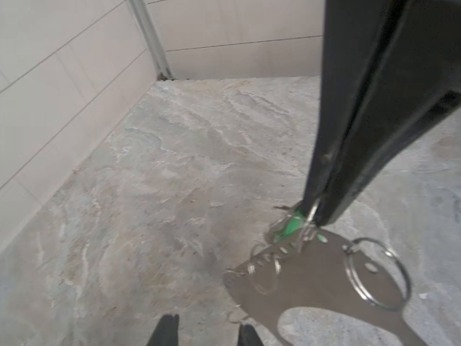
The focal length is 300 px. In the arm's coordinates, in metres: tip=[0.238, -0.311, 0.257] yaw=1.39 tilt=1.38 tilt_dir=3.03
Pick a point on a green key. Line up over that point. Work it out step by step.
Green key: at (293, 226)
Going straight down, the gripper lands: below the image
Error right in the image ≈ 0.035 m
Error up in the image ≈ 0.034 m
Image right, in the arm's axes = (cos(yaw), sin(yaw)) = (cos(1.39), sin(1.39)) = (0.180, 0.984)
Image up, in the arm's axes = (-sin(yaw), cos(yaw)) = (-0.984, 0.180)
Move = error right * image right + error up * image up = 0.035 * (0.180, 0.984) + 0.034 * (-0.984, 0.180) = (-0.027, 0.041) m
Goal = tip + move = (0.238, -0.311) + (-0.027, 0.041) = (0.211, -0.270) m
Length of the move = sqrt((-0.027)^2 + 0.041^2) = 0.049 m
Already lined up (within 0.02 m)? 0.049 >= 0.02, so no
